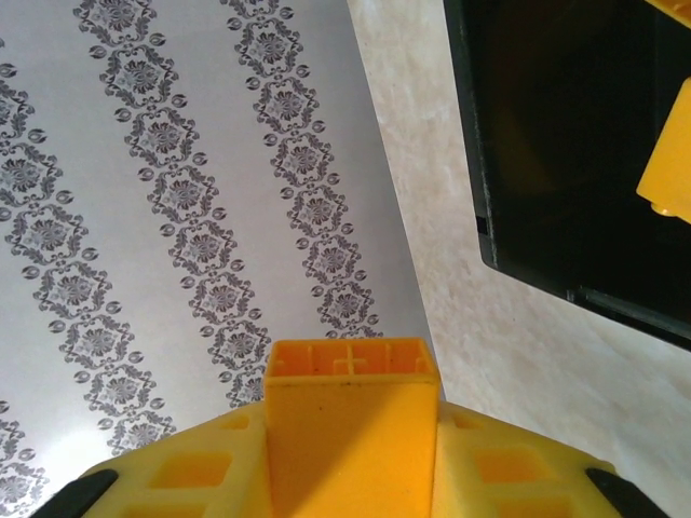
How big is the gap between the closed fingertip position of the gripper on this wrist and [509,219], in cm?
9.9

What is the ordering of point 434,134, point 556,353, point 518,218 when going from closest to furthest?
1. point 518,218
2. point 556,353
3. point 434,134

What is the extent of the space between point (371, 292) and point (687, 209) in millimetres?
420

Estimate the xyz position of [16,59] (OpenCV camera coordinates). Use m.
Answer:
(-0.298, -0.185, 0.382)

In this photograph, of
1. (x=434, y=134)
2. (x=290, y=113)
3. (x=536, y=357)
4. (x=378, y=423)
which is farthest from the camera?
(x=290, y=113)

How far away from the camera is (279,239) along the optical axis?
0.48m

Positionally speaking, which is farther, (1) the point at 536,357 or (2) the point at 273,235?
(2) the point at 273,235

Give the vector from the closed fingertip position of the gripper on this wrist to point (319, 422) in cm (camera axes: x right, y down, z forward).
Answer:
(-0.5, -0.7, -1.7)

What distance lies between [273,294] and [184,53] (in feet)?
0.88

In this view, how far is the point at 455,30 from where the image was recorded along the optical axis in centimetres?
13.3

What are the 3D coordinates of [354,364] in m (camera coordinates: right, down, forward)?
(0.002, 0.020, 0.084)

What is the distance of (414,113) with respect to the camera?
343 millimetres

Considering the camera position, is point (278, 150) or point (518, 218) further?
point (278, 150)

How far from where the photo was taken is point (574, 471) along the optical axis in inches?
2.46

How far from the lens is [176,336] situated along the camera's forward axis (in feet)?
1.53

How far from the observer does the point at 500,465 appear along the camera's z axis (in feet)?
0.23

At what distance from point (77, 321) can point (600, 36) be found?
19.15 inches

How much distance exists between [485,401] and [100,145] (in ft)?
1.47

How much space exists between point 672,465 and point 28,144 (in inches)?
21.38

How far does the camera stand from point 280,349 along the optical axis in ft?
0.28

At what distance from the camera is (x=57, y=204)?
1.351ft

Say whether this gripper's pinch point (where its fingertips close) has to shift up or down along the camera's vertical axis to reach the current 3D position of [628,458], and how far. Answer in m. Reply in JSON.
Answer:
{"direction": "down", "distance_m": 0.076}

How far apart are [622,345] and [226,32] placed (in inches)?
17.25

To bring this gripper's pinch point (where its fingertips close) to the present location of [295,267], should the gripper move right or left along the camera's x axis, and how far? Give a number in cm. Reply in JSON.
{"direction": "left", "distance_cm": 5.9}

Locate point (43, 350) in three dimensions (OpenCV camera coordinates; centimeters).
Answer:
(-30.9, 8.9, 43.0)

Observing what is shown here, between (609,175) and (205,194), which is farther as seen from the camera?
(205,194)

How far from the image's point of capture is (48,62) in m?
0.39
